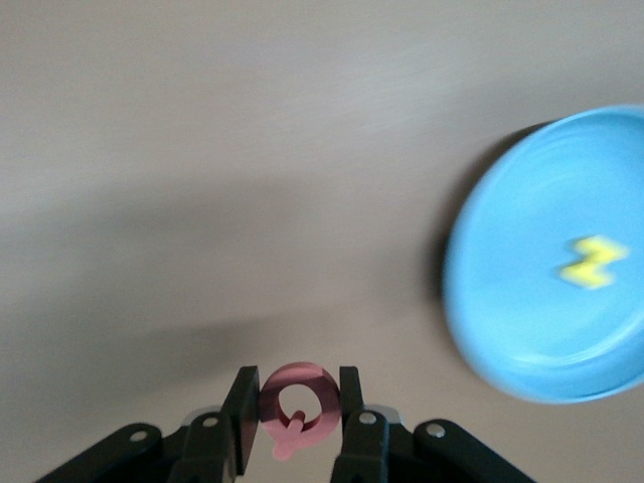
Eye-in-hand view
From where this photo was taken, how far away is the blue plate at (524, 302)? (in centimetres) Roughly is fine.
About 27 centimetres.
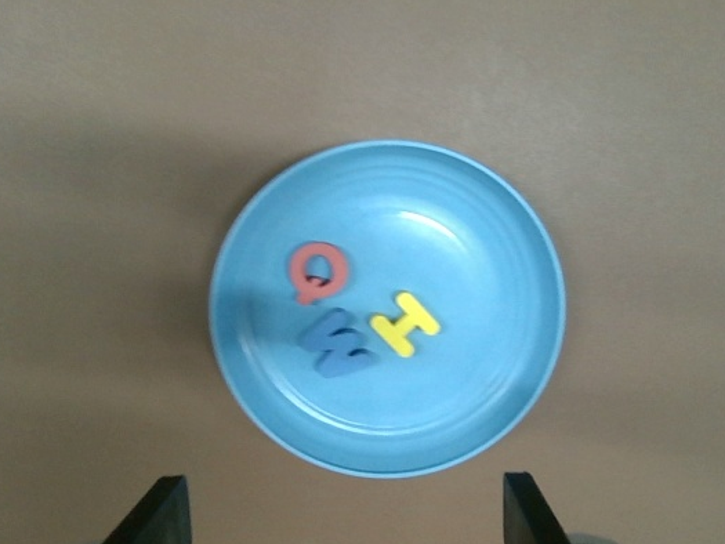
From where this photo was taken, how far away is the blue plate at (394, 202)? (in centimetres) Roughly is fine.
About 30 centimetres.
